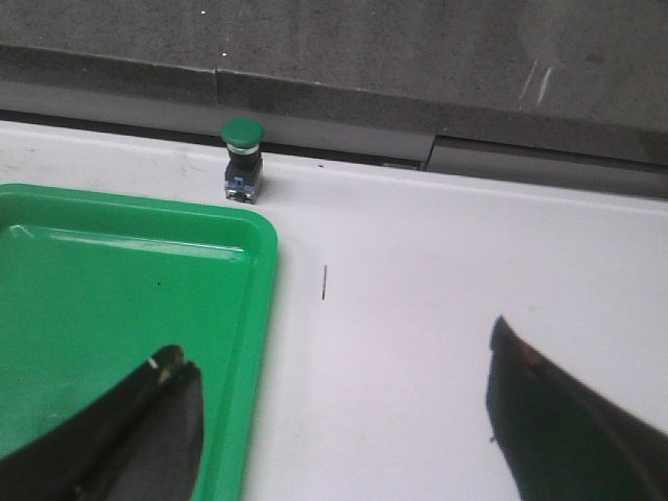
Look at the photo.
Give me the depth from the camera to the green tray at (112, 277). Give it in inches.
17.1 in

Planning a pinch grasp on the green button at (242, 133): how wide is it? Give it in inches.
1.5 in

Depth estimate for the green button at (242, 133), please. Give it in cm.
46.6 cm

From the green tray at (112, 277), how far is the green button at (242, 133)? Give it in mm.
168 mm

